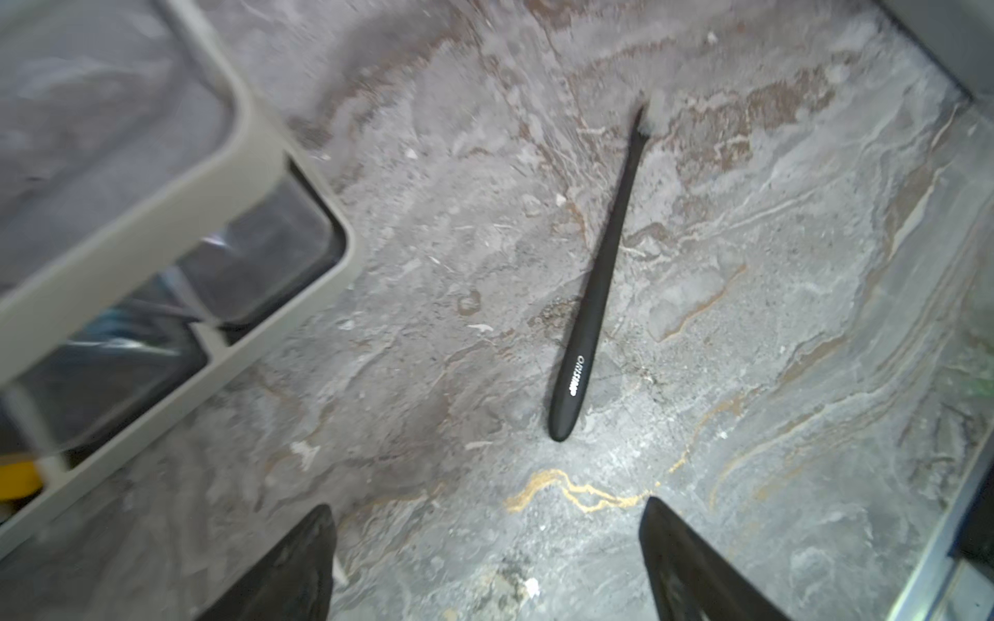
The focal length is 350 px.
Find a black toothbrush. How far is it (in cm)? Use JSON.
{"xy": [578, 360], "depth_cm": 18.1}
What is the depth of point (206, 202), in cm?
8.5
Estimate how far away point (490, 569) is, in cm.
16.6
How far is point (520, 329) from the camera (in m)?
0.185
